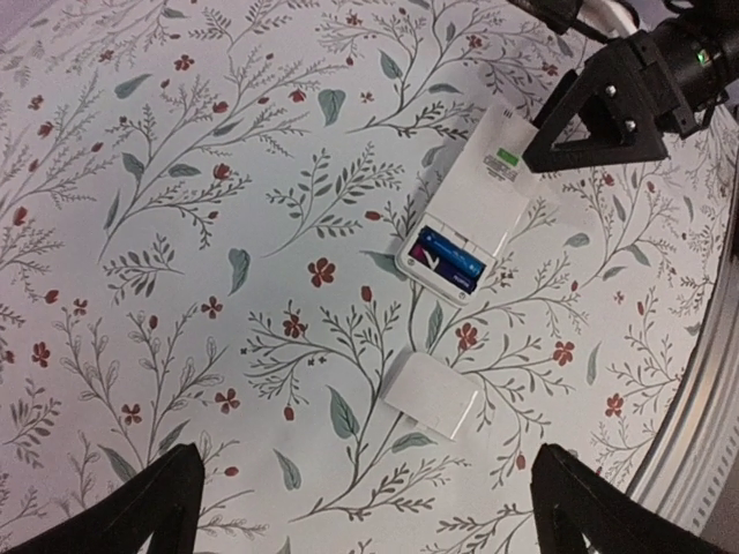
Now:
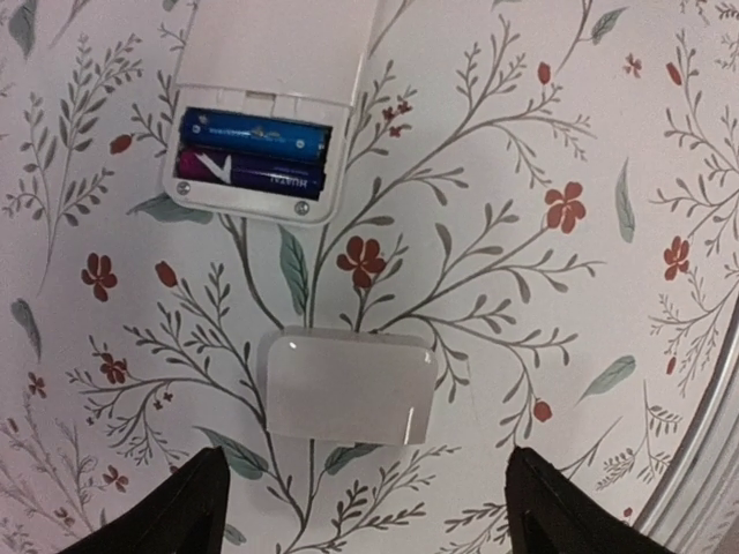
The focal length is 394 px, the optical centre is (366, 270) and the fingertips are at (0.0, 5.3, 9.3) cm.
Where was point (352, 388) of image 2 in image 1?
[441, 393]
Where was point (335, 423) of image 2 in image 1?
[426, 408]
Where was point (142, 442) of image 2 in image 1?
[278, 382]
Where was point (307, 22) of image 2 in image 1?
[492, 216]
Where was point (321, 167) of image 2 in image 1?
[476, 281]
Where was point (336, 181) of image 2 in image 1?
[476, 291]
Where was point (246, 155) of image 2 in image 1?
[445, 260]
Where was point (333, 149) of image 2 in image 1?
[483, 277]
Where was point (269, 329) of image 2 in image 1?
[407, 348]
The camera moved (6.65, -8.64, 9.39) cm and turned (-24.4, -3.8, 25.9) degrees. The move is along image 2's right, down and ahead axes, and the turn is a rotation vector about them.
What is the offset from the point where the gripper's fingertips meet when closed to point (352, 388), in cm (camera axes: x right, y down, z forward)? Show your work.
In image 1: (441, 393)
Lens distortion: small
Corrected for the turn = (441, 393) rotated by (24.4, 3.8, -25.9) degrees = (475, 177)
Parallax in y = 177 − 388 = -211 px
Pixels from centre = 177 − 270 = -93 px
Depth = (focal length × move down − pixels from centre × move ahead) / parallax = (394 × (-8.64) − (-93) × 9.39) / (-211) = (-3404.16 − (-873.27)) / (-211) = -2530.89 / (-211) = 12.0 cm
Right of the camera = (x − centre x) × depth / focal length = (352 − 366) × 12.0 / 394 = -0.4 cm
Down from the camera = (y − centre y) × depth / focal length = (388 − 270) × 12.0 / 394 = 3.6 cm
From the fingertips = (right, down, depth) − fingertips = (-0.4, 3.6, 12.0) − (0.0, 5.3, 9.3) = (-0.4, -1.7, 2.7) cm
Would the fingertips close on that exact spot? no
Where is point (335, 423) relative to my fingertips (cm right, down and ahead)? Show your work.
In image 1: (426, 408)
Lens distortion: small
Corrected for the turn = (426, 408) rotated by (24.4, 3.8, -25.9) degrees = (466, 196)
Parallax in y = 196 − 423 = -227 px
Pixels from centre = 196 − 270 = -74 px
Depth = (focal length × move down − pixels from centre × move ahead) / parallax = (394 × (-8.64) − (-74) × 9.39) / (-227) = (-3404.16 − (-694.86)) / (-227) = -2709.3 / (-227) = 11.9 cm
Right of the camera ≈ -1.0 cm
Down from the camera ≈ 4.8 cm
From the fingertips = (right, down, depth) − fingertips = (-1.0, 4.8, 11.9) − (0.0, 5.3, 9.3) = (-1.0, -0.5, 2.6) cm
Would the fingertips close on that exact spot? no
